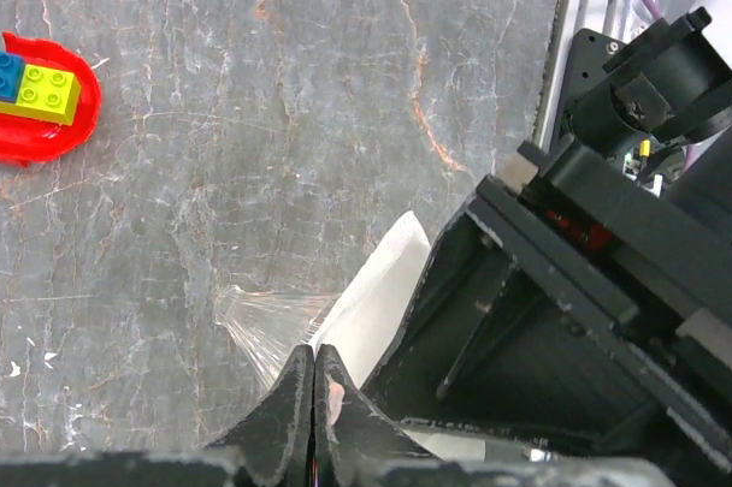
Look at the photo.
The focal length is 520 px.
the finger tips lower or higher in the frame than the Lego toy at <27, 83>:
Lower.
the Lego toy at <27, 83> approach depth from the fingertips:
260mm.
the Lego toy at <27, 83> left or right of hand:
Left.
